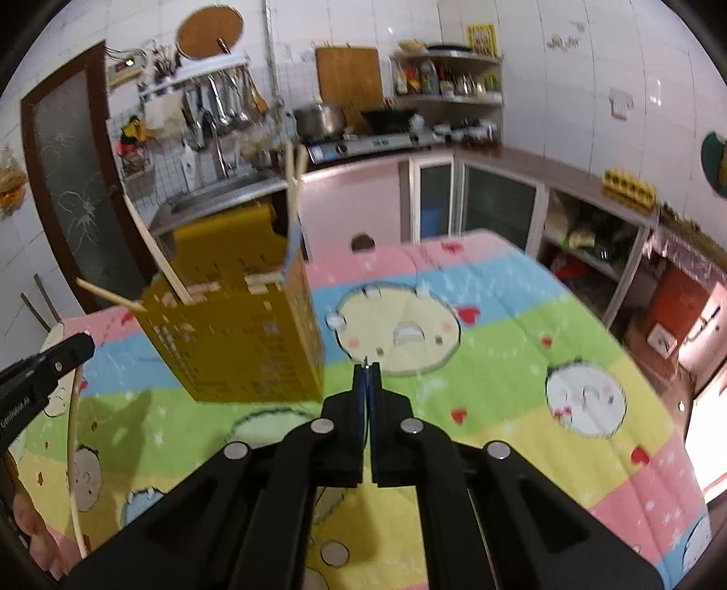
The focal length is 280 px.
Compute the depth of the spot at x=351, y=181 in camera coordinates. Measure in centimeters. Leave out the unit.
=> 117.8
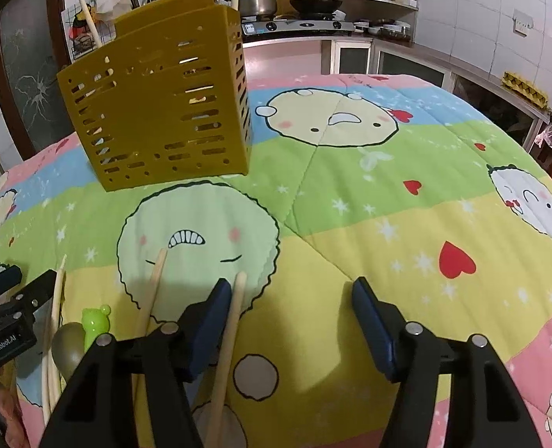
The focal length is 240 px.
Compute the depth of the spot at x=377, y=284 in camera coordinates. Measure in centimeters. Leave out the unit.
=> 11.5
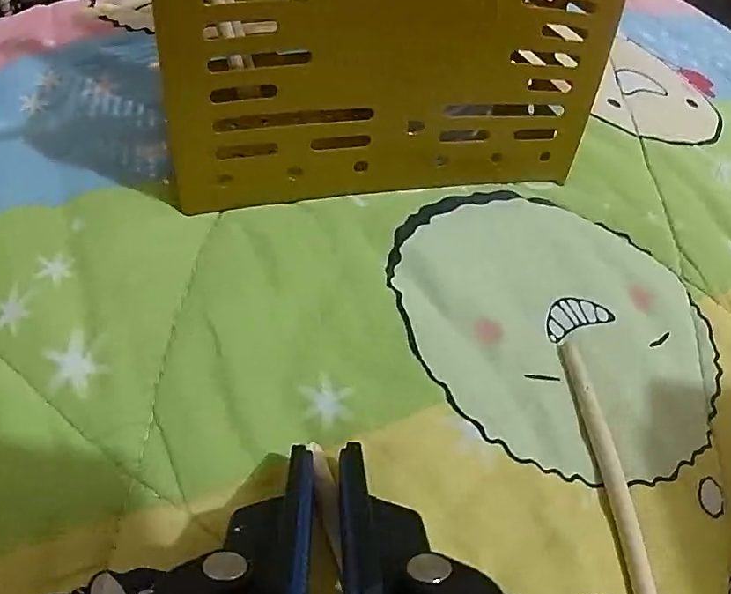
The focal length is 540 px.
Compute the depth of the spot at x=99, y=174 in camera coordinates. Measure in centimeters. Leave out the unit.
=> 17.9
